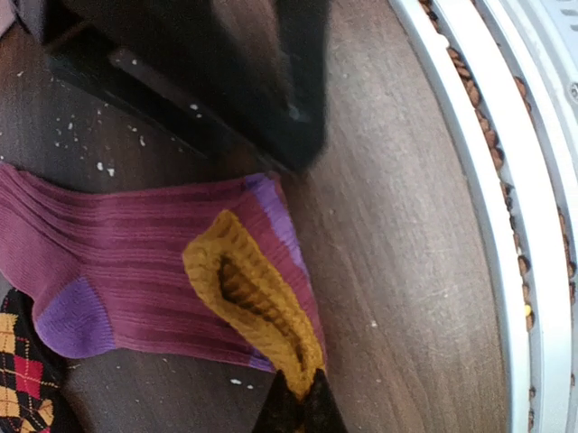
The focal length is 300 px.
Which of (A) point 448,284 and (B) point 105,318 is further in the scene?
(B) point 105,318

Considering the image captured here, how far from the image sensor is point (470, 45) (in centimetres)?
11.0

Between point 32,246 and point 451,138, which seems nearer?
point 451,138

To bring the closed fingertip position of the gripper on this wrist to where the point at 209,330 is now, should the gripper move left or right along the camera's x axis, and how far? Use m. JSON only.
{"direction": "left", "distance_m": 0.042}

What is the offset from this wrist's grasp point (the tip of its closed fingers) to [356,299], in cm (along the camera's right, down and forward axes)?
(2.3, -2.2, 2.8)

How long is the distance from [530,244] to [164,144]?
17.5 cm

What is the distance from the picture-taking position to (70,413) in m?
0.146

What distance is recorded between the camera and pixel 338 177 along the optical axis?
0.398 ft

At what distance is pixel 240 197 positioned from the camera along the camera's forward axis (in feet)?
0.410

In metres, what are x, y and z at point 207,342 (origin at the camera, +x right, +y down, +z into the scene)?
(-0.042, 0.054, 0.131)

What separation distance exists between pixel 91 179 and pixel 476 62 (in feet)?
0.663

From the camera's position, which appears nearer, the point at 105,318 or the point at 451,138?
the point at 451,138

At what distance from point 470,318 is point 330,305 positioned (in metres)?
0.063

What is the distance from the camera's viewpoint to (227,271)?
0.305 ft

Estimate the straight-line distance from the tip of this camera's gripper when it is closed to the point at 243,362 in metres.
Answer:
0.044

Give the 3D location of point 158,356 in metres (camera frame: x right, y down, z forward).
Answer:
(-0.071, 0.067, 0.135)

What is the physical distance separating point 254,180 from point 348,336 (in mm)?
76

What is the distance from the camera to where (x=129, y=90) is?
86mm

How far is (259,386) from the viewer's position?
5.05 inches

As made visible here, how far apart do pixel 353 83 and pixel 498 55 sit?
0.075m

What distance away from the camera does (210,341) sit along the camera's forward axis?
0.427ft

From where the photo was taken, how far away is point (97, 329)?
13.9 cm

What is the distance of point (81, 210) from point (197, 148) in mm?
87

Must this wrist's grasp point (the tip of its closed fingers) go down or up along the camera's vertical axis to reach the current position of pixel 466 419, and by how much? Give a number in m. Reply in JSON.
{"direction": "down", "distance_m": 0.044}

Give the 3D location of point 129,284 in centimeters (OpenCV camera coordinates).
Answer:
(-8.4, 3.0, 13.6)
